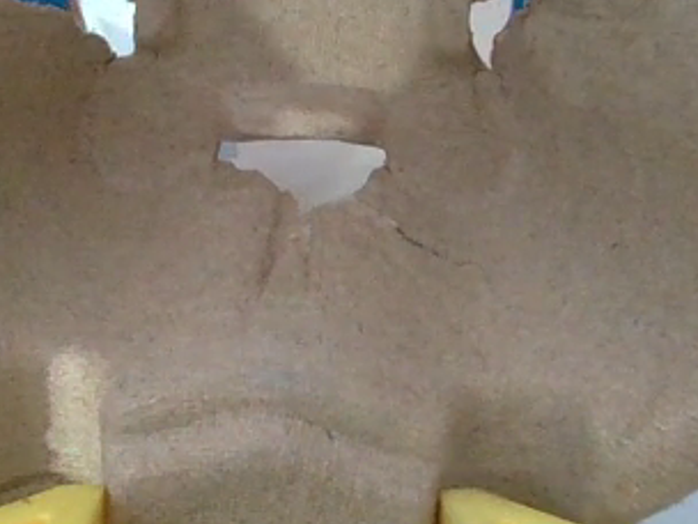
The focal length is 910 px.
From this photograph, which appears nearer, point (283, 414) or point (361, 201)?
point (283, 414)

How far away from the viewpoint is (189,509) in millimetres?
86

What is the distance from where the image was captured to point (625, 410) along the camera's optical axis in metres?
0.09

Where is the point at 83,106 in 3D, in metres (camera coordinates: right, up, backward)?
(-0.031, 0.018, -0.102)

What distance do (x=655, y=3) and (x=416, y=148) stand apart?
0.105 feet

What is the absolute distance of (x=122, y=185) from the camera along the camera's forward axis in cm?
10.2

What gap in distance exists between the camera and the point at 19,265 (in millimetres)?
92

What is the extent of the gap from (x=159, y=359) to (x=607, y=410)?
0.04 meters

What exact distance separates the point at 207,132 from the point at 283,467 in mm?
42

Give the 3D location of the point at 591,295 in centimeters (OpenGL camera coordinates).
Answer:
(2.4, -0.3, -9.2)

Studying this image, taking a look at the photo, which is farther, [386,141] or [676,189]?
[386,141]

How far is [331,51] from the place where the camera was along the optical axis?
0.351 feet

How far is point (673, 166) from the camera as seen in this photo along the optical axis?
8.6 cm

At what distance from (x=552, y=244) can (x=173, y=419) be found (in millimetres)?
43

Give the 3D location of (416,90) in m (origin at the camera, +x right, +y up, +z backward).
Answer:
(0.008, 0.021, -0.109)

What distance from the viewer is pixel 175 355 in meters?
0.09

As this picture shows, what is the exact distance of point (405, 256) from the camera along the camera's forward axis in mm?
101

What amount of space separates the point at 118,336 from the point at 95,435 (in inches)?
0.39

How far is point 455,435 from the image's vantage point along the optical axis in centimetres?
9.0

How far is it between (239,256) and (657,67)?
0.05 meters
